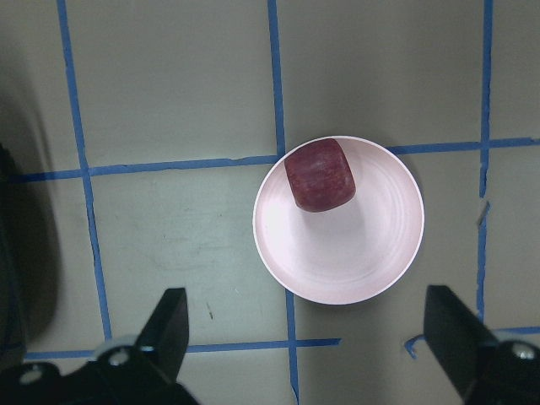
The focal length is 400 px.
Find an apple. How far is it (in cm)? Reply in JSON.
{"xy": [321, 180], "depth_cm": 39.3}
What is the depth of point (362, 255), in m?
0.484
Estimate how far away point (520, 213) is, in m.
0.477
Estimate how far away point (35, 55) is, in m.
0.454
